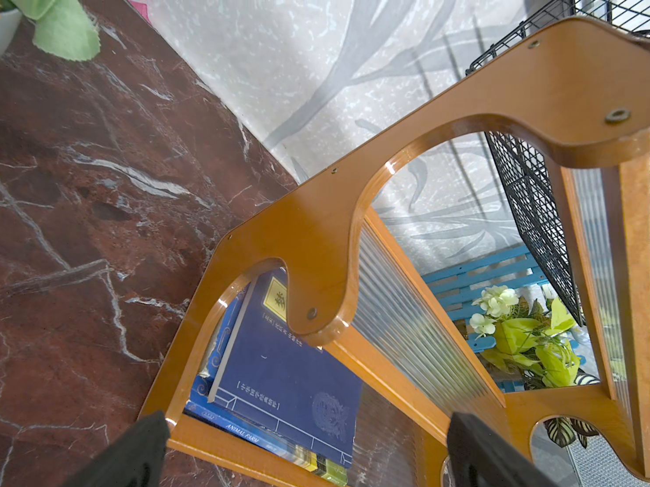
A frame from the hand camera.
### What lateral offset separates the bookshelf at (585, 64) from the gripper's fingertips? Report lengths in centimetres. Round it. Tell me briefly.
From here, 12 cm right.

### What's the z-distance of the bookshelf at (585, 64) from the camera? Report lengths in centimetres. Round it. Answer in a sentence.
The bookshelf at (585, 64) sits about 13 cm away.

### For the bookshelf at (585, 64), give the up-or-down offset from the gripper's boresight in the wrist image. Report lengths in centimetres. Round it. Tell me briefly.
A correction of 10 cm up.

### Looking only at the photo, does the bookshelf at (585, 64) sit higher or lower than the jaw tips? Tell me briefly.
In the photo, the bookshelf at (585, 64) appears higher than the jaw tips.

